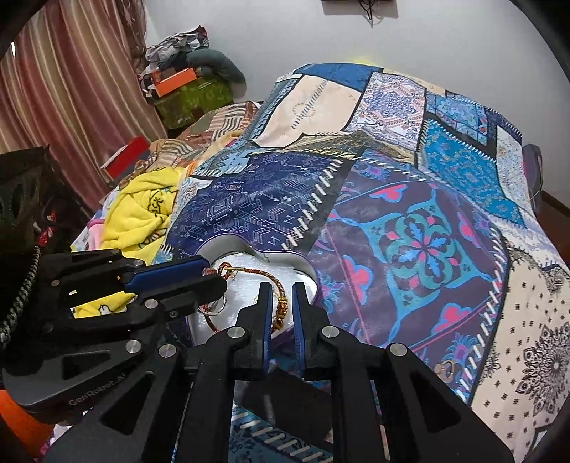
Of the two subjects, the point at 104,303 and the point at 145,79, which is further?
the point at 145,79

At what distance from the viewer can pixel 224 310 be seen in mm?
141

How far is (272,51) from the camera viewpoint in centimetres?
107.5

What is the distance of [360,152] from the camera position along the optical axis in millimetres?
247

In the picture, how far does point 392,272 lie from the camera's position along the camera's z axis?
160 mm

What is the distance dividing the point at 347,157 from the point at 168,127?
1728mm

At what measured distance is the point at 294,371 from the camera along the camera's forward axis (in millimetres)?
135

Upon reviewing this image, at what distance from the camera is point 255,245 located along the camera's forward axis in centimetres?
20.2

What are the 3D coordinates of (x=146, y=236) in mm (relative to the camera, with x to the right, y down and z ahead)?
(-266, 2, 389)

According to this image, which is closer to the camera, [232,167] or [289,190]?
[289,190]

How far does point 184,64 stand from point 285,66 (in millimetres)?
680

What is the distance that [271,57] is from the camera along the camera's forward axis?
1.118 meters

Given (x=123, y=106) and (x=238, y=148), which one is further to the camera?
(x=123, y=106)

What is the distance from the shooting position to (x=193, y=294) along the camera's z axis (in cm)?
11.3

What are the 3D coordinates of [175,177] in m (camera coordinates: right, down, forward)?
(-0.230, -0.131, 0.448)

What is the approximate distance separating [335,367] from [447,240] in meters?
0.164

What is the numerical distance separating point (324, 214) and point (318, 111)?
0.378m

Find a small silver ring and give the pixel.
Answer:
(217,308)
